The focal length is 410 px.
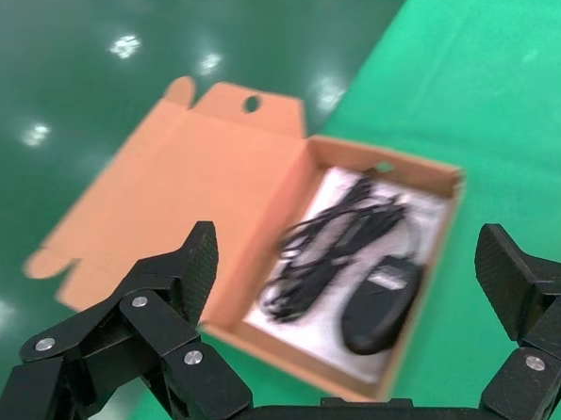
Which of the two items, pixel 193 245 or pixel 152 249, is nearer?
pixel 193 245

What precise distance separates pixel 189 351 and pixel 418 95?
1.496 feet

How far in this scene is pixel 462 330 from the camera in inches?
13.90

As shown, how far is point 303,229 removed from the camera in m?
0.440

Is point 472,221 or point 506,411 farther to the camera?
point 472,221

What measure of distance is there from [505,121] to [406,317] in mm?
242

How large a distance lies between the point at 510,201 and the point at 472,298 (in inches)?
4.10

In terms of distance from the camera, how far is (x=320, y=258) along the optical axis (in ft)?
1.372

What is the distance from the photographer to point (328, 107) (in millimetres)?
510

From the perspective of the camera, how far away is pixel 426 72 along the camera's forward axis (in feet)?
1.591

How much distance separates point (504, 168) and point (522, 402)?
38.5cm

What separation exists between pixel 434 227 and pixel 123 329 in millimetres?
343

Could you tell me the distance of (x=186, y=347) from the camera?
0.093 meters

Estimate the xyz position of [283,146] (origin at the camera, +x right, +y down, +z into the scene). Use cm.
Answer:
(0.5, -7.7, 50.0)

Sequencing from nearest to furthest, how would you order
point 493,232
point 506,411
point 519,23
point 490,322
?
point 506,411 → point 493,232 → point 490,322 → point 519,23

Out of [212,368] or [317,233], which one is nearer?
[212,368]

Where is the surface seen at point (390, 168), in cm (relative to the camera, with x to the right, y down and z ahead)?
(11.6, -4.4, 42.1)

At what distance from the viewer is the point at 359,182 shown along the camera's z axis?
443mm

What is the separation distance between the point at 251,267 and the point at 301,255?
53 millimetres

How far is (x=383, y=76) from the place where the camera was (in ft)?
1.655

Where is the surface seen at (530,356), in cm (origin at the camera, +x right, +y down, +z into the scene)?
(5.2, 3.1, 8.1)

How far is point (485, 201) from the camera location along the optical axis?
389 mm

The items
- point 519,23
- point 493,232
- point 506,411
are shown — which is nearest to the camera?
point 506,411
